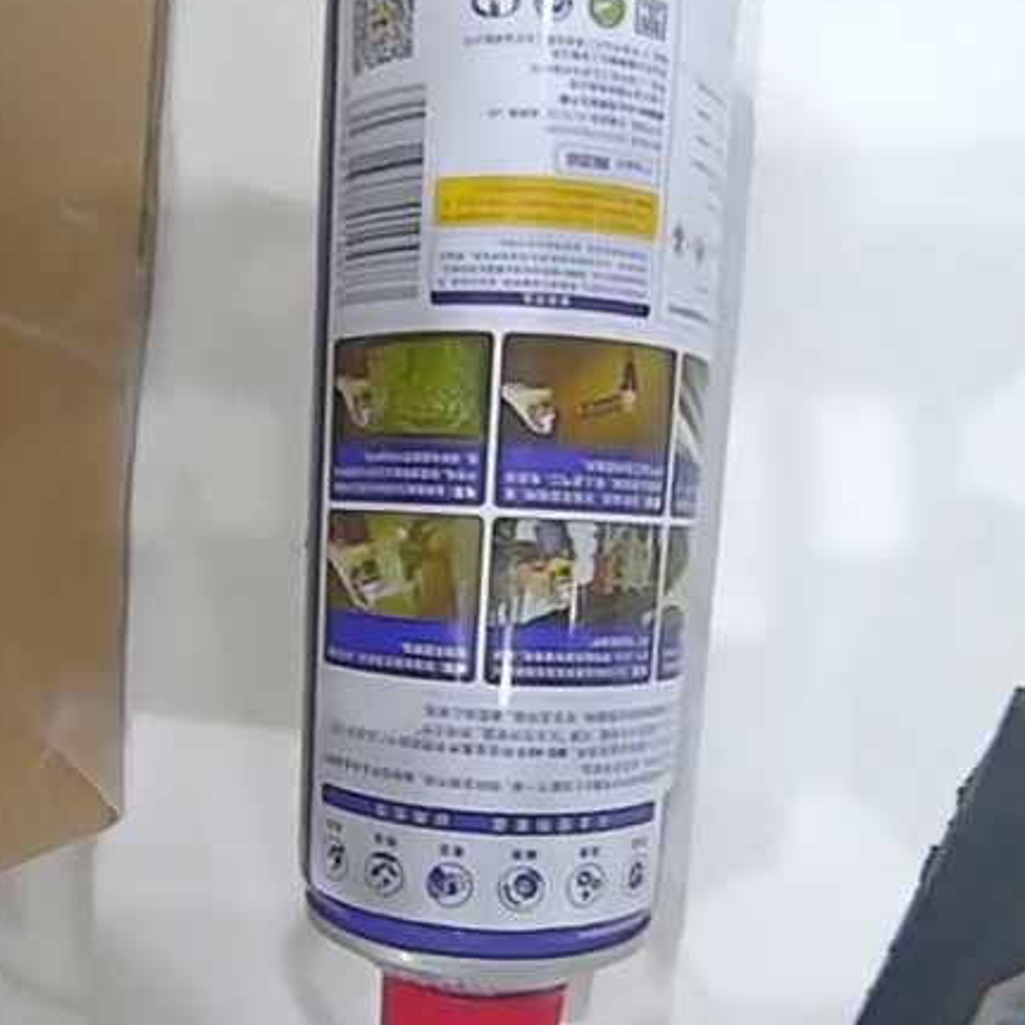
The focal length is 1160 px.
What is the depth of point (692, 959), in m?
0.233
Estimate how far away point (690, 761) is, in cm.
22.9
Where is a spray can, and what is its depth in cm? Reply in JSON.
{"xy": [527, 168], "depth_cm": 16.0}
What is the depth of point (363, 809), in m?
0.187
